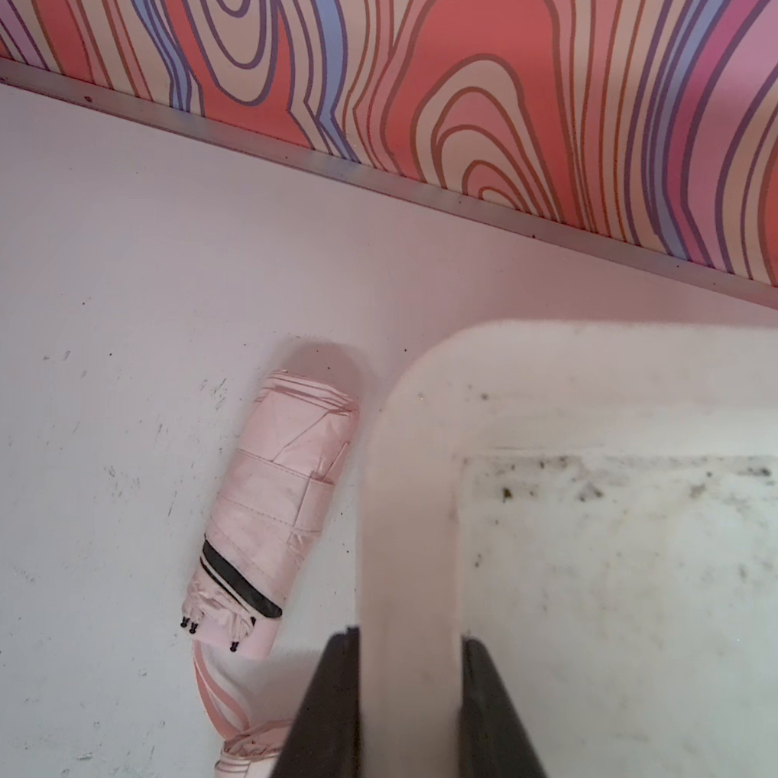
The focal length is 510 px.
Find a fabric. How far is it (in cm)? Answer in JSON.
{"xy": [273, 498], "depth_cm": 30.1}
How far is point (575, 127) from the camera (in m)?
0.359
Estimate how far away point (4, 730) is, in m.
0.293
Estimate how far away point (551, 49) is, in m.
0.315
